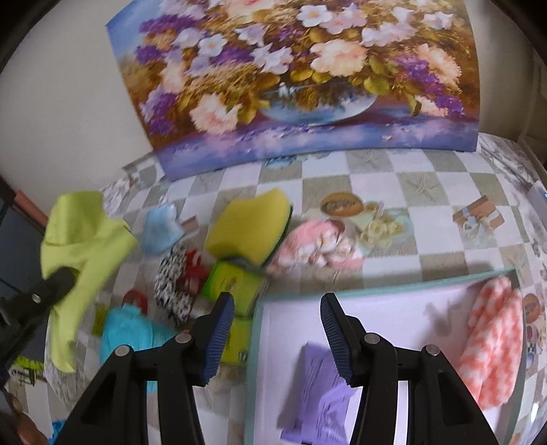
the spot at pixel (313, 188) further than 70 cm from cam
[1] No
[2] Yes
[1] No
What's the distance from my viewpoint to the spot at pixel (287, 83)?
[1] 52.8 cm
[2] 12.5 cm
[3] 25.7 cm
[3] 25.7 cm
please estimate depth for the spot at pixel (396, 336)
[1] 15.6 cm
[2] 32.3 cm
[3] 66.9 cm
[1] 15.6 cm
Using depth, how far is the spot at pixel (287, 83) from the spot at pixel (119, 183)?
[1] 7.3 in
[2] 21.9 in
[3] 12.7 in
[2] 21.9 in
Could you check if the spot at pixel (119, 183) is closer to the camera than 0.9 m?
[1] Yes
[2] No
[1] Yes
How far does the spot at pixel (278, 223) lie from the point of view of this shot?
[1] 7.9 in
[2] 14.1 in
[1] 7.9 in
